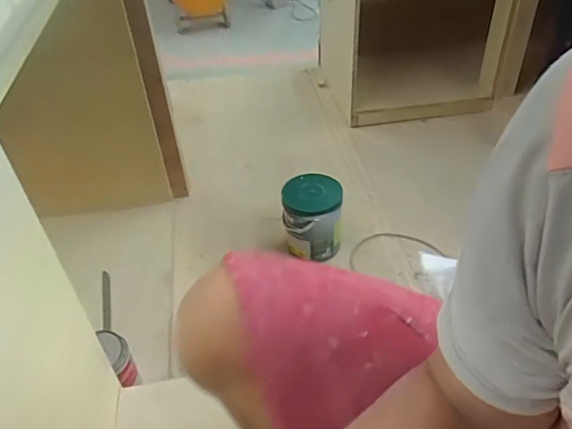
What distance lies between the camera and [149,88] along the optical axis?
139.4 centimetres

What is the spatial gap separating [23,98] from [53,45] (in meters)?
0.19

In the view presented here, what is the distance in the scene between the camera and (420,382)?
341 millimetres

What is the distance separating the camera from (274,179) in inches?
80.06

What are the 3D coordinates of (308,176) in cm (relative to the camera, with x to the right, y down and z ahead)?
(6.5, -11.0, 144.0)

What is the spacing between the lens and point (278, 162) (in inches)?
78.30

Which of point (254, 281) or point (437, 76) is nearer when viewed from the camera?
point (254, 281)

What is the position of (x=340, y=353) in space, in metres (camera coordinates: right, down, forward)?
(0.040, 0.101, 0.363)

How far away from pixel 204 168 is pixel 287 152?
0.33 m

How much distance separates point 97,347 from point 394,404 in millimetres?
479

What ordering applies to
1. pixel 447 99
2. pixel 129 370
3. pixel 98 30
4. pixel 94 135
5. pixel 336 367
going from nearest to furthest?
pixel 336 367 → pixel 129 370 → pixel 98 30 → pixel 94 135 → pixel 447 99

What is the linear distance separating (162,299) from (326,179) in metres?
0.56

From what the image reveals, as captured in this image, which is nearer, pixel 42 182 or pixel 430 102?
pixel 42 182

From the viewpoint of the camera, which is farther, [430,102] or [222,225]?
[430,102]

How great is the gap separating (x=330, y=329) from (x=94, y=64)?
121.2 cm

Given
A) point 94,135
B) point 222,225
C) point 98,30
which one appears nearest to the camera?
point 98,30

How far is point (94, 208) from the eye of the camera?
1637 millimetres

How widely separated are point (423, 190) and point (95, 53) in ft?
3.42

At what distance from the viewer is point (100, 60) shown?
1.33 m

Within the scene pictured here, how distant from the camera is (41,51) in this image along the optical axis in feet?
4.37

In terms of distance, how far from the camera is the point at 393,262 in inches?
54.88

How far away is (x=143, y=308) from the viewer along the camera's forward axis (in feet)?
4.44

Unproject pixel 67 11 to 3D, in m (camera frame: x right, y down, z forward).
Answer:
(-0.534, -0.496, 1.254)
